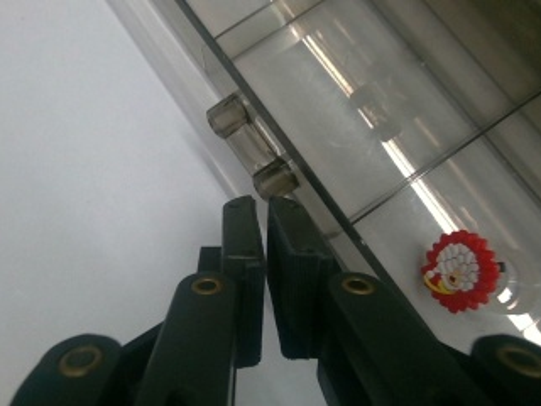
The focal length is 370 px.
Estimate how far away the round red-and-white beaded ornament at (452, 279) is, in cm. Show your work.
Real size ≈ 2.2 cm
Edge pixels: (434, 298), (487, 245)
Apparent size = √((487 − 434)² + (298 − 245)²) = 75 px
Depth = focal length × real size ÷ apparent size = 370 × 2.2 ÷ 75 = 10.9 cm
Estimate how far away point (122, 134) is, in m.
0.133
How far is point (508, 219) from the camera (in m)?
0.123
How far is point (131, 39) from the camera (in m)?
0.139
